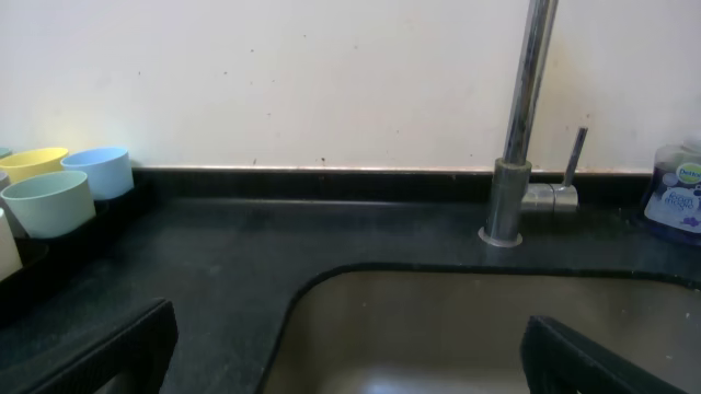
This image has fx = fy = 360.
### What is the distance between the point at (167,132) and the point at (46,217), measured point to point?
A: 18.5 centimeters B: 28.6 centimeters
A

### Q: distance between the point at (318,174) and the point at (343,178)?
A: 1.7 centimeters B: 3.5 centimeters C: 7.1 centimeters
B

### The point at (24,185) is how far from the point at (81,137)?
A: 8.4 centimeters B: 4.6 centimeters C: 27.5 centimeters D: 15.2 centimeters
D

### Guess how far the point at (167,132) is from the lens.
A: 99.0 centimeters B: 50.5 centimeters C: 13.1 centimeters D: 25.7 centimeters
B

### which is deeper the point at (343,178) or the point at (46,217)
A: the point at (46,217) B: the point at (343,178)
B

